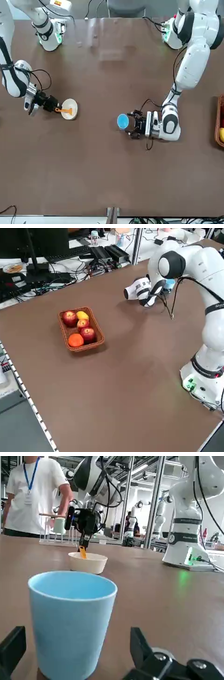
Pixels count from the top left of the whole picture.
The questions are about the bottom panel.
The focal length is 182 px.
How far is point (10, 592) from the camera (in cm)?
33.7
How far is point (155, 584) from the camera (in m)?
0.49
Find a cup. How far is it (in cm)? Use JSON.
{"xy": [71, 624], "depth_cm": 13.1}
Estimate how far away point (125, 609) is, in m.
0.32
